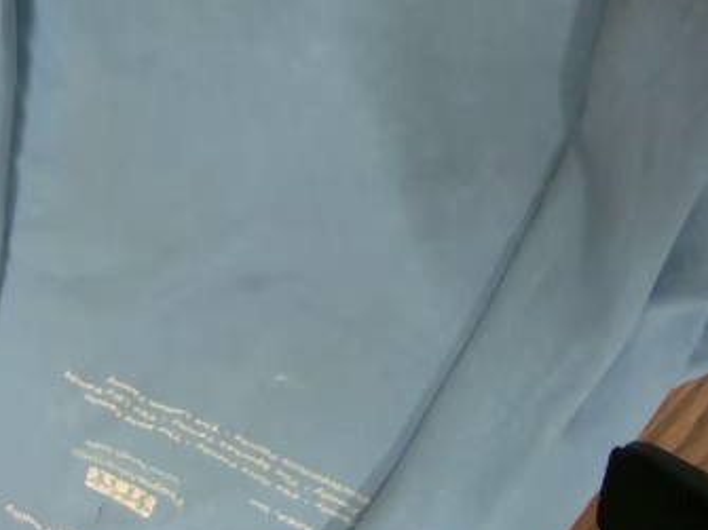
Which way should the end effector shift to line up with the fabric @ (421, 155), left or right?
right

I need the approach-axis distance from the fingertips to the fabric.
0.157 m

